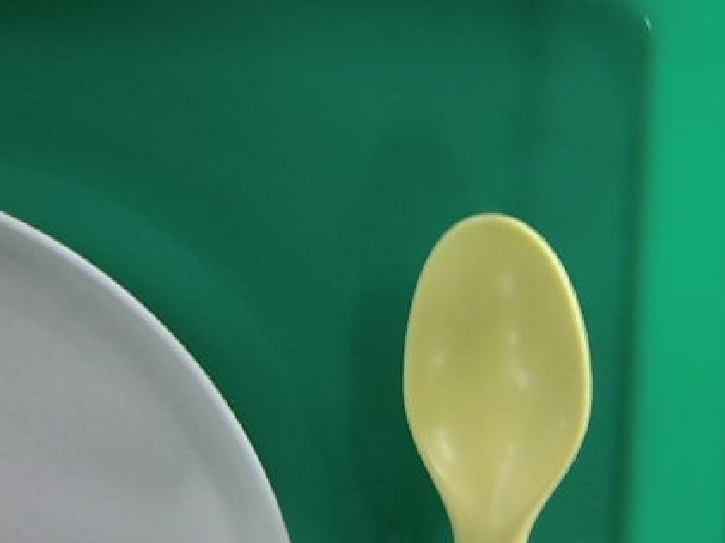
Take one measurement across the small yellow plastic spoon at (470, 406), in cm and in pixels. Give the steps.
Real size ≈ 3.5 cm
Opposite edges: (404, 406), (591, 406)
Size in the image = 591 − 404 = 187 px
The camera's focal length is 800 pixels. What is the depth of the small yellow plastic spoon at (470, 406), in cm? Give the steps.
Depth = focal length × real size ÷ size in the image = 800 × 3.5 ÷ 187 = 15.0 cm
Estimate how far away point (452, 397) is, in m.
0.15
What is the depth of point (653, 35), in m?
0.17
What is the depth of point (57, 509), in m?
0.16
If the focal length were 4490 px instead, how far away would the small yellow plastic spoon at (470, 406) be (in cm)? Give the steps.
Depth = focal length × real size ÷ size in the image = 4490 × 3.5 ÷ 187 = 84.0 cm
